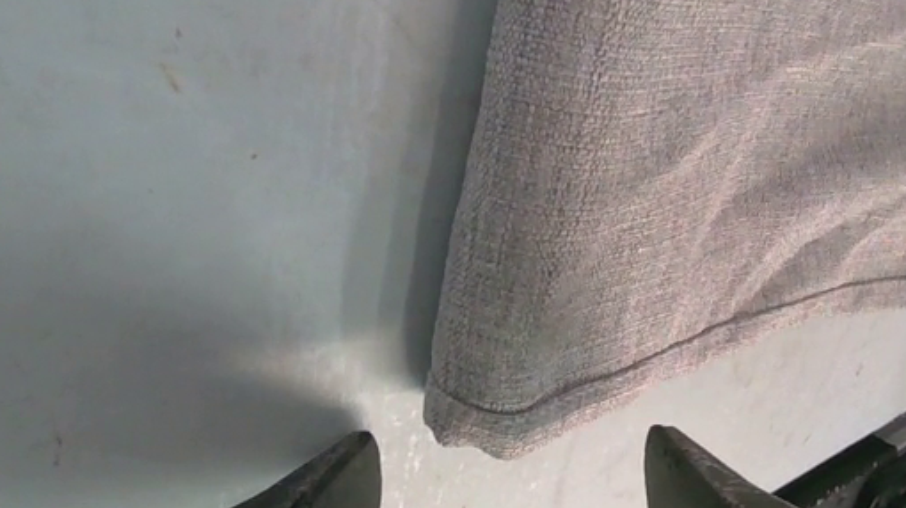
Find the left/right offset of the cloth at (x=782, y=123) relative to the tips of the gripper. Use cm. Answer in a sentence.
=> The lateral offset of the cloth from the gripper fingertips is 6.8 centimetres to the right.
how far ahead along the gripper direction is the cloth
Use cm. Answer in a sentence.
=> Along the gripper's pointing direction, the cloth lies ahead of the fingertips by 7.5 centimetres.
